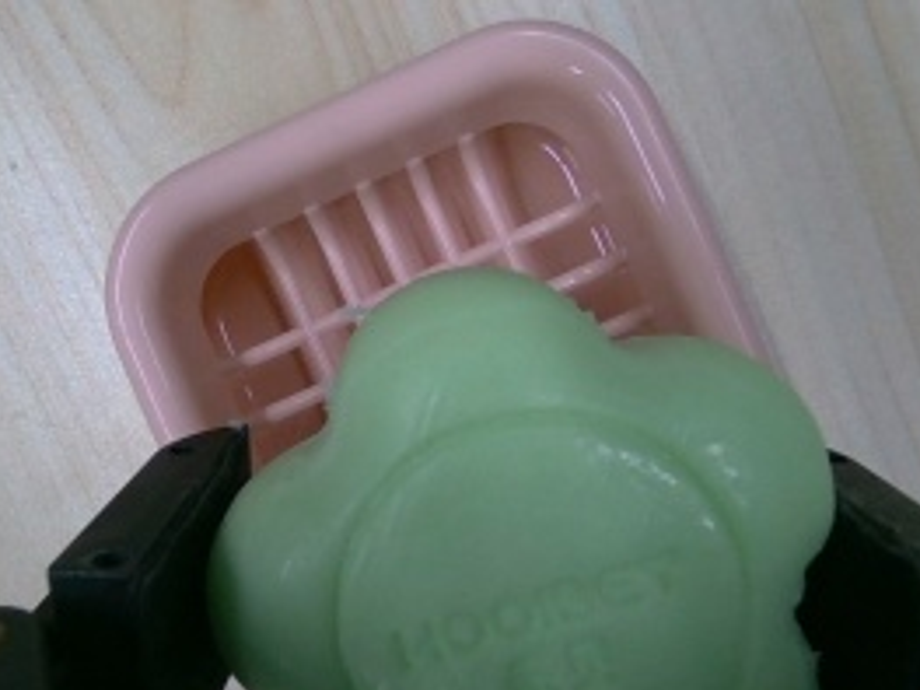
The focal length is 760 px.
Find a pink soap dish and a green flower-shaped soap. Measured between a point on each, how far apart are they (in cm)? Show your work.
Pink soap dish: at (169, 264), depth ≈ 11.0 cm
Green flower-shaped soap: at (526, 579), depth ≈ 6.7 cm
Gap across the image ≈ 5.8 cm
Depth gap = 11.0 − 6.7 = 4.3 cm
Distance = √(gap across the image² + depth gap²) = √(5.8² + 4.3²) = 7.2 cm
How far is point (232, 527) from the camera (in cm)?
7.5
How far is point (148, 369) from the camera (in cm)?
10.9
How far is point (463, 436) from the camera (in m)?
0.067
